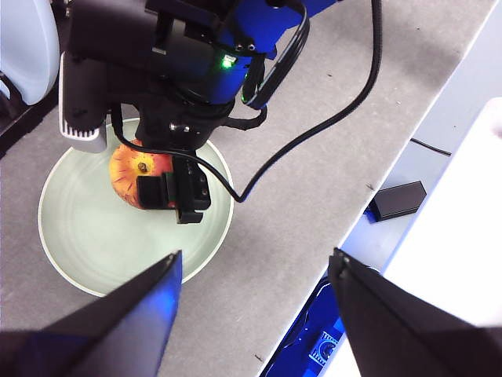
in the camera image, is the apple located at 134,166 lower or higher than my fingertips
higher
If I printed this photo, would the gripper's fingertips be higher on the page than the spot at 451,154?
nope
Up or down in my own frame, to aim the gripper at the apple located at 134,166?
down
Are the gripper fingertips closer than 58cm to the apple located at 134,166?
yep
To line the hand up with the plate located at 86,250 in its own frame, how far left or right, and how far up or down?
183mm left, then 125mm down
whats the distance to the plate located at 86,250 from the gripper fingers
313mm
